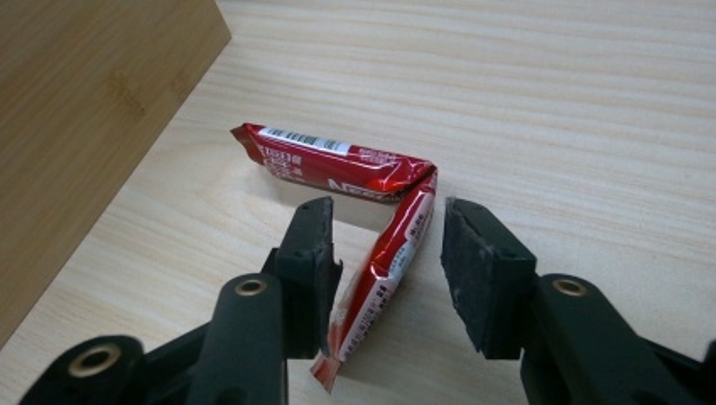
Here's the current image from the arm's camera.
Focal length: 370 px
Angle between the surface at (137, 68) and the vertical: 1 deg
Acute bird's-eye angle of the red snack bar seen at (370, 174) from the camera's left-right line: 20 deg
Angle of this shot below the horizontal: 60 deg
